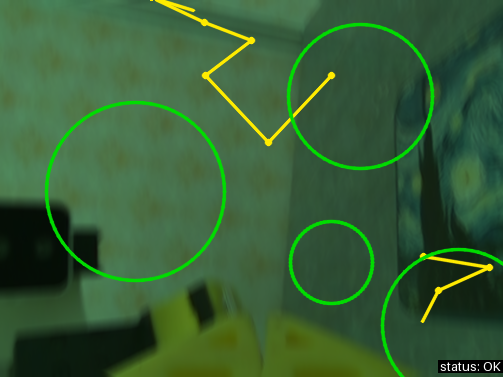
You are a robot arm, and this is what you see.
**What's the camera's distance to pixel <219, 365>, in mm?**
73

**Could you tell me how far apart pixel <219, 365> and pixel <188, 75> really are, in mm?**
760

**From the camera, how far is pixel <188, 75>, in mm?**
793

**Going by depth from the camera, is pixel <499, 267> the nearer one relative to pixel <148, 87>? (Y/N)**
Y.

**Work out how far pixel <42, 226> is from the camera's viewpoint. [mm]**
217

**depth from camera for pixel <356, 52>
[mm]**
535

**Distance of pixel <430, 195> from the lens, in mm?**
230

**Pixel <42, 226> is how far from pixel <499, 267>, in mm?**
197

